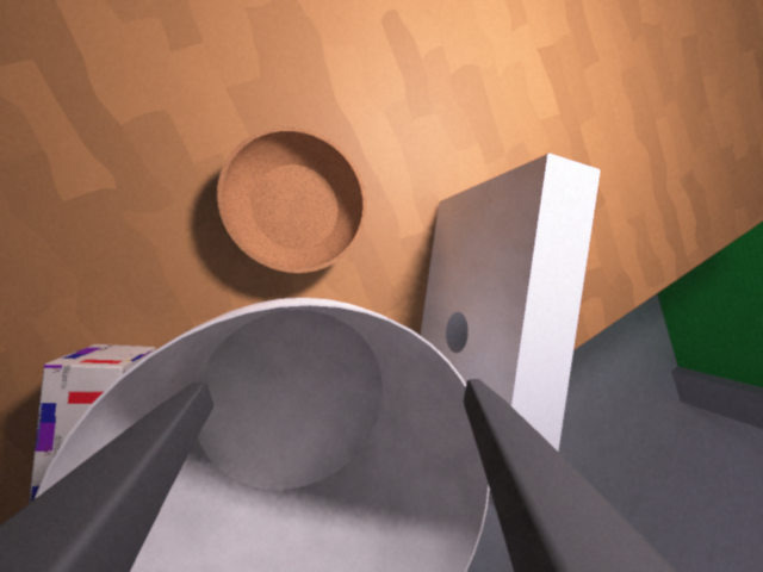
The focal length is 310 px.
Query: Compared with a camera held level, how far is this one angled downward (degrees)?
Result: 73 deg
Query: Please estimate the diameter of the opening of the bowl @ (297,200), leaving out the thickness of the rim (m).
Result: 0.11 meters
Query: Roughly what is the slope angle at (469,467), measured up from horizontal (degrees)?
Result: 89 deg
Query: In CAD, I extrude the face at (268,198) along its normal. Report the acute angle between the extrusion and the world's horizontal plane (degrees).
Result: 90 deg
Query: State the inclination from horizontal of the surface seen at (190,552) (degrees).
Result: 82 deg
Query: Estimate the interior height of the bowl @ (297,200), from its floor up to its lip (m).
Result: 0.03 meters
